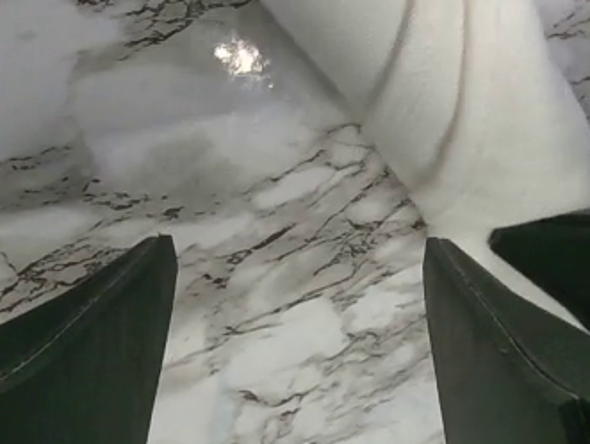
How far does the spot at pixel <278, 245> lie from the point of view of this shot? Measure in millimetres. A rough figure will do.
201
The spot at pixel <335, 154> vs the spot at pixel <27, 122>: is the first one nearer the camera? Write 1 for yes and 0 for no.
0
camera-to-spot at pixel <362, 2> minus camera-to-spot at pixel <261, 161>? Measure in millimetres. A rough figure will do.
-34
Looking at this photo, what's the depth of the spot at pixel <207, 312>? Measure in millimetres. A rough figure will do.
200
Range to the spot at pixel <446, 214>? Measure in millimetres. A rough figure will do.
203
